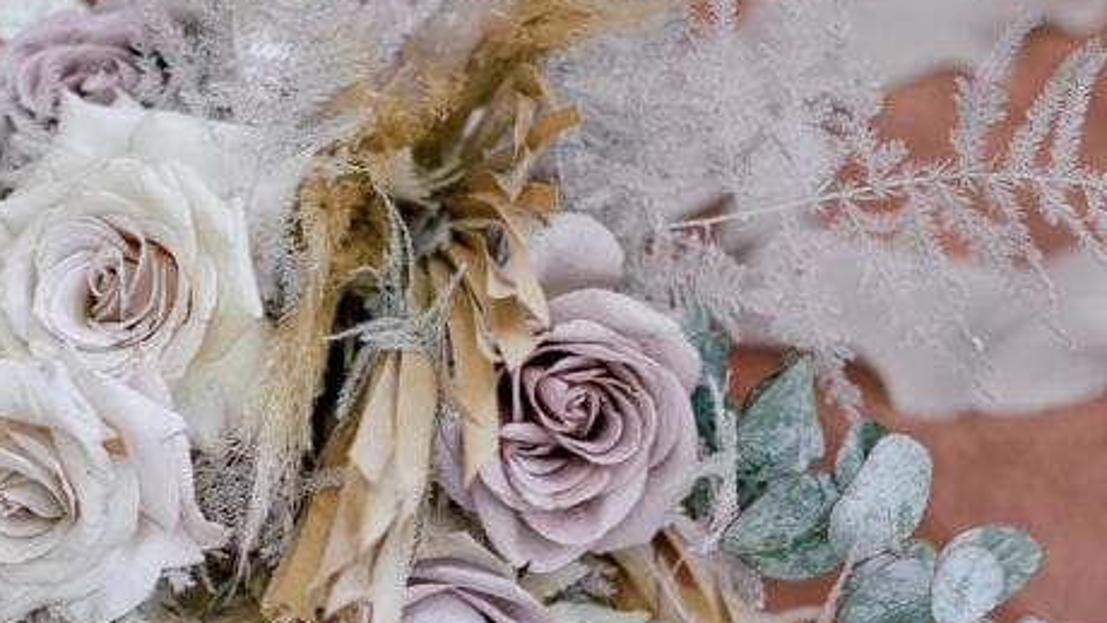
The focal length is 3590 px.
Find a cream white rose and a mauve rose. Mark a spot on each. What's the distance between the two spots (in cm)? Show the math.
Cream white rose: at (133, 258), depth ≈ 76.3 cm
Mauve rose: at (583, 414), depth ≈ 76.0 cm
Gap across the image ≈ 10.1 cm
Depth gap = 76.3 − 76.0 = 0.3 cm
Straight-line distance = √(gap across the image² + depth gap²) = √(10.1² + 0.3²) = 10.1 cm
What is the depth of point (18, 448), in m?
0.749
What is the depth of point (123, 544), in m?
0.754
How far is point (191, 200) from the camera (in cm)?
75.5
